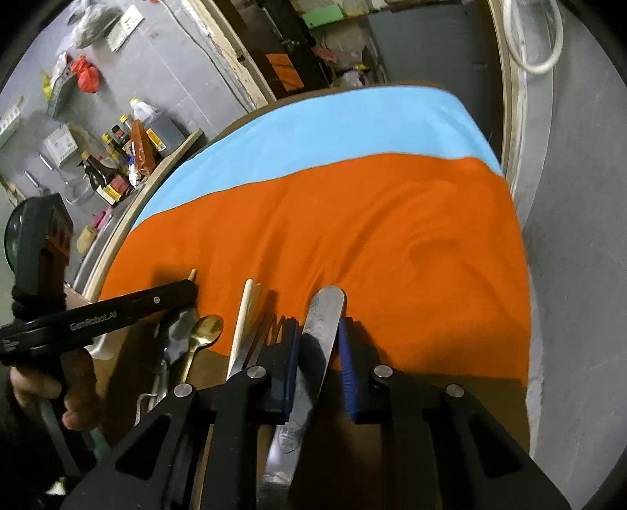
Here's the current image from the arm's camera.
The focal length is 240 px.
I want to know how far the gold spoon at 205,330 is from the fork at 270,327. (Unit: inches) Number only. 2.1
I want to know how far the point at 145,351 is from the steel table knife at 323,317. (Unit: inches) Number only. 6.5
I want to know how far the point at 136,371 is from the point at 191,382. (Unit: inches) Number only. 3.4
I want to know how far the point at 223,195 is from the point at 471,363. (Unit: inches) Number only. 9.6
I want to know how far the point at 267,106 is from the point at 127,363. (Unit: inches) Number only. 15.6
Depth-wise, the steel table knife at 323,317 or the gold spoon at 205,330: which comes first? steel table knife
